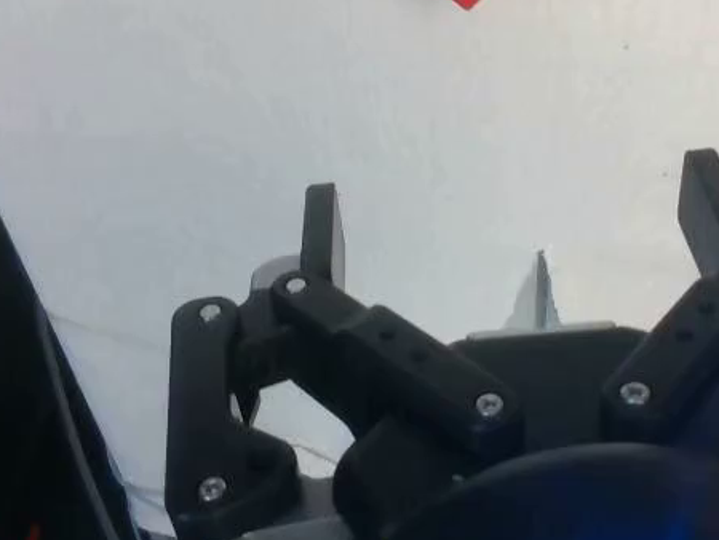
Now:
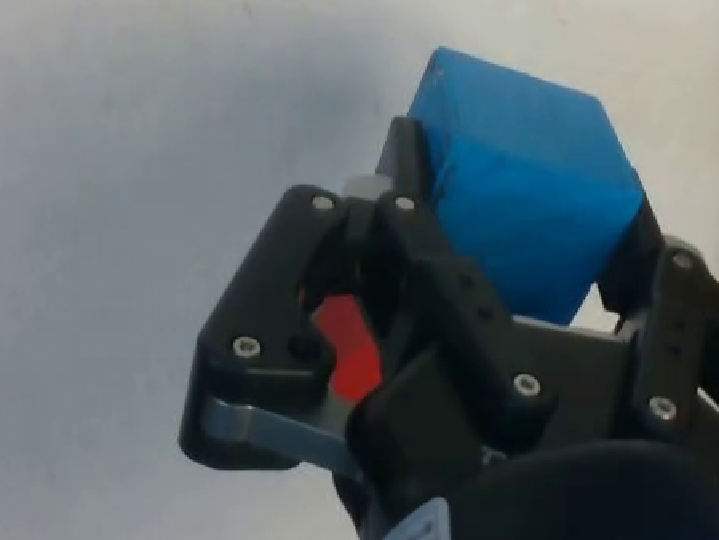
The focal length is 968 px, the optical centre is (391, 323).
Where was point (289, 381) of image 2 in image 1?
moved
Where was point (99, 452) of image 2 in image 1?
[259, 38]
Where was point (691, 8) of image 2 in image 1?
out of view
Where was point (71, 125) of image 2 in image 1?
out of view
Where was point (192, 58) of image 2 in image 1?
out of view
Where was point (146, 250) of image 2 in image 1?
out of view
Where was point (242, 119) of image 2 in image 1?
out of view
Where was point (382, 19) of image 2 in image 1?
out of view
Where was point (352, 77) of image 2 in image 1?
out of view
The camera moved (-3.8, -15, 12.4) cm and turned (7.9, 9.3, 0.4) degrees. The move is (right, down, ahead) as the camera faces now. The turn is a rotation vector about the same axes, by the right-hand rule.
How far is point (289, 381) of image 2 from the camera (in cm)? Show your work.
Same point in image 1: it moved, so can't triangulate
Estimated depth: about 14.5 cm
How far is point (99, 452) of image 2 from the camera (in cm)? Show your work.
Same point in image 1: (259, 38)
Lens distortion: small
Without the rotation = (259, 38) rotated by (-7.9, -9.3, -0.4) degrees = (99, 172)
Disparity in y = 172 - 452 = -280 px
Pixels from centre = 172 - 323 = -151 px
Depth = (focal length * move down - pixels from centre * move ahead) / disparity = (968 * (-15) - (-151) * 12.4) / (-280) = (-14520 - (-1872.4)) / (-280) = -12647.6 / (-280) = 45.2 cm
